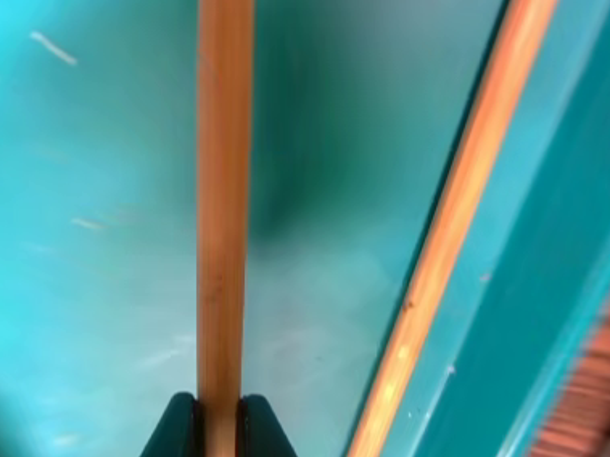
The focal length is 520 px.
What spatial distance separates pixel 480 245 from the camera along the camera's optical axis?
0.403 ft

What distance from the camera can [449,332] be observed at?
0.429ft

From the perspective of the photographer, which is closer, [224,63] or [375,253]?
[224,63]

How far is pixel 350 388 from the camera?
0.136 metres

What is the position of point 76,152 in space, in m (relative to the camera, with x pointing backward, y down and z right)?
(-0.112, -0.017, -0.052)

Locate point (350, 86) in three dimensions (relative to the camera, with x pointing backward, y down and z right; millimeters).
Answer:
(-110, -29, 9)

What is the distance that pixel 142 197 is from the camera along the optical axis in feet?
0.381

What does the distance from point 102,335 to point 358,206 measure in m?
0.072

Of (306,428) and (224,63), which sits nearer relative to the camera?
(224,63)

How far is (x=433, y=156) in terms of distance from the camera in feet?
0.378

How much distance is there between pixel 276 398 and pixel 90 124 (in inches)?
3.25

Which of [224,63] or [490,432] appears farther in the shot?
[490,432]

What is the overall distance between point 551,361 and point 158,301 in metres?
0.088

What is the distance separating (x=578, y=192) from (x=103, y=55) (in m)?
0.100

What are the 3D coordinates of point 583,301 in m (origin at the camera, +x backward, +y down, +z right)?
(-0.114, 0.015, 0.055)

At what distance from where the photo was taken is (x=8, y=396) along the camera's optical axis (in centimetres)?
13.6

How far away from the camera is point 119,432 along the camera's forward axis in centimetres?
14.0

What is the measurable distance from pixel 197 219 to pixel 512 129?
0.224ft

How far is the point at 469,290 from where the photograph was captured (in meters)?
0.127

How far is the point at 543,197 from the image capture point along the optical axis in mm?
118

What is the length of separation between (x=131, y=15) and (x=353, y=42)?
0.045 meters
